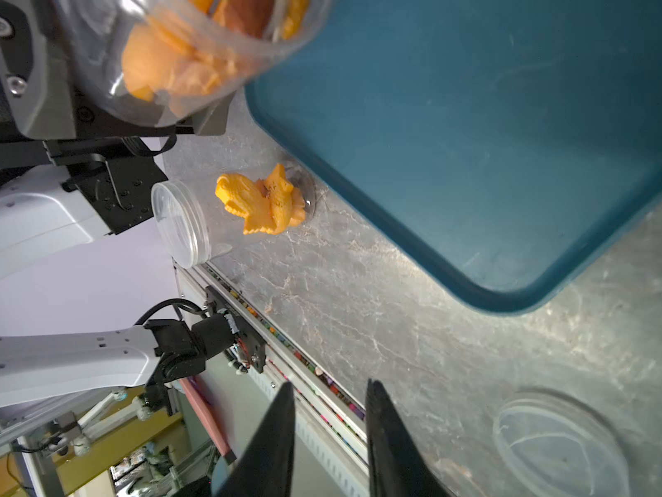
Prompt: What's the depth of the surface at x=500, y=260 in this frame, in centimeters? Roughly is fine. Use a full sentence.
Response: The surface at x=500, y=260 lies at roughly 17 centimeters from the camera.

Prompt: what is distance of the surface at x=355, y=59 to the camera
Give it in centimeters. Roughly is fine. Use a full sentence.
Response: The surface at x=355, y=59 lies at roughly 20 centimeters from the camera.

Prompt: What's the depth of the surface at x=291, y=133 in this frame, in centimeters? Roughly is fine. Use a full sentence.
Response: From the lens, the surface at x=291, y=133 is about 27 centimeters away.

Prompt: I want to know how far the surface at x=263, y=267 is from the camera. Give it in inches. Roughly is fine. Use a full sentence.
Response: The distance between the lens and the surface at x=263, y=267 is 15 inches.

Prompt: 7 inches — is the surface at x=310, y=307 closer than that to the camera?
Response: No

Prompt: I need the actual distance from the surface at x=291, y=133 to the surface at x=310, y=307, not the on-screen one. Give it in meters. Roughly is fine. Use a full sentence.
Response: The surface at x=291, y=133 and the surface at x=310, y=307 are 0.18 meters apart.

